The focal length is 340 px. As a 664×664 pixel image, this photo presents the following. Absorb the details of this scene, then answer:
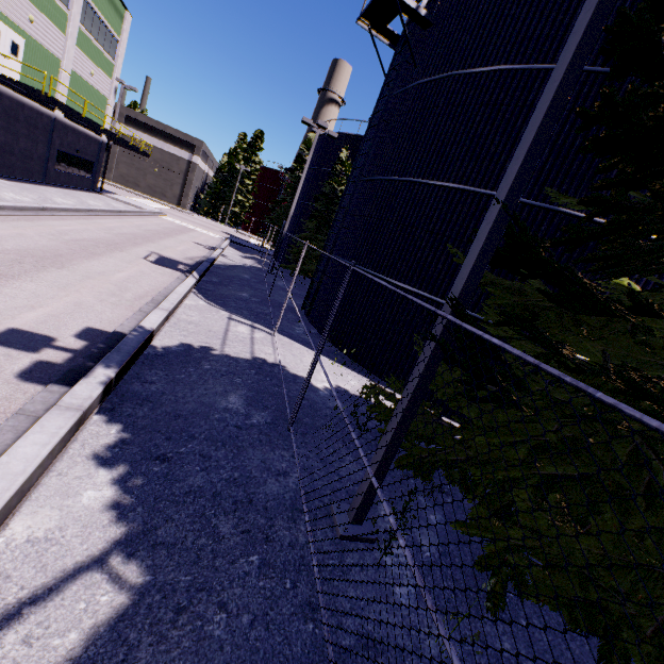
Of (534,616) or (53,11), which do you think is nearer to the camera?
(534,616)

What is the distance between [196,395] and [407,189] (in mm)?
8714

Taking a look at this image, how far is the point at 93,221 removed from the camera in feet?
60.2

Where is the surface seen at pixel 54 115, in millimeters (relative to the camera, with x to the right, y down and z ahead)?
(-19180, -14962, 23514)

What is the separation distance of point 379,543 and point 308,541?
1.01 m

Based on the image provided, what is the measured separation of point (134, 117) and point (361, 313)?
5812 centimetres

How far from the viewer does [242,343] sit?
955cm

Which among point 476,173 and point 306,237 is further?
point 306,237

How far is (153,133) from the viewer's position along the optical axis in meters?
51.7

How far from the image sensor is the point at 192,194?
183 feet

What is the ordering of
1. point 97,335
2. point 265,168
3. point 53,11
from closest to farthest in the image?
point 97,335, point 53,11, point 265,168

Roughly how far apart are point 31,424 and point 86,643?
107 inches

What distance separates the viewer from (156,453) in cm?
474

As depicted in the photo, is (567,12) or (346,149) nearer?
(567,12)

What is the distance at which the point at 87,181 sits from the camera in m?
31.0

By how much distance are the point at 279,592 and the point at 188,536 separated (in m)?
1.24

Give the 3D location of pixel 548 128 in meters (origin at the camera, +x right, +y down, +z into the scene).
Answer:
(2.11, -1.99, 3.32)

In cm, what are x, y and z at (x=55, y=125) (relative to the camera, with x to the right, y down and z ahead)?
(-1935, -1448, 2381)

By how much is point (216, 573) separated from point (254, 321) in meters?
8.94

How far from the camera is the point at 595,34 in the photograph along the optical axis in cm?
314

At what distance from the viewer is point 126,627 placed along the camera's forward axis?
9.13 feet

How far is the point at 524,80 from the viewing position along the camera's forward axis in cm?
869

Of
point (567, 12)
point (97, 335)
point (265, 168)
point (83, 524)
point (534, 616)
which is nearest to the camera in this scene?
point (83, 524)
